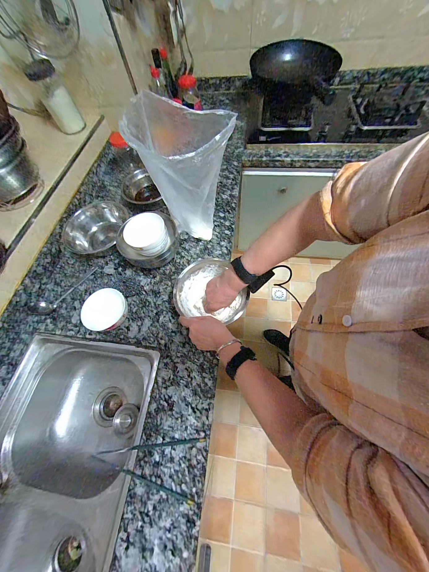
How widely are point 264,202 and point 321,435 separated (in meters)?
1.01

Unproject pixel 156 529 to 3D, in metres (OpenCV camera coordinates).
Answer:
(-0.114, 0.480, 0.375)

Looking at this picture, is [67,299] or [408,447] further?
[67,299]

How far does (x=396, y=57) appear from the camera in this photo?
906 millimetres

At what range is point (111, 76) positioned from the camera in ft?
2.37

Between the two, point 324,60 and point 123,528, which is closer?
point 123,528

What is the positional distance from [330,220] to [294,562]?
4.983 feet

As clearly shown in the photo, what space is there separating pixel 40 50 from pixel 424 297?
1.22 metres

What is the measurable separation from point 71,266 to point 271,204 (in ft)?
3.12

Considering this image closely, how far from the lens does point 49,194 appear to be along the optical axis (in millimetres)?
687

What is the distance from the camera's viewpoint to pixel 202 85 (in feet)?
3.36

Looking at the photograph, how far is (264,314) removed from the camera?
4.348 feet

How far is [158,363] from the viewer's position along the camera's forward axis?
1.640 ft

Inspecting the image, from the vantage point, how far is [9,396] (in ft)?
1.65

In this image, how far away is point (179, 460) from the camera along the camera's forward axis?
1.363 ft

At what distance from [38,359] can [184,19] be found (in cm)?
151.6

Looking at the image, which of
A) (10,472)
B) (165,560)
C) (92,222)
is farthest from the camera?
(92,222)

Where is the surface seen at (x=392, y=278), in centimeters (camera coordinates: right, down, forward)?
(16.9, -0.7, 18.1)

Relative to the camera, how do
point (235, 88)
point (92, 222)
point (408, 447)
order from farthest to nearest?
point (235, 88) → point (92, 222) → point (408, 447)

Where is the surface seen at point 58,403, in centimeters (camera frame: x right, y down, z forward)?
(-47.7, 36.0, 58.1)

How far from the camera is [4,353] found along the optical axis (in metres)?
0.52

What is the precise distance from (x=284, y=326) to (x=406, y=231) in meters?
1.18

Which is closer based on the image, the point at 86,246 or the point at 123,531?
the point at 123,531
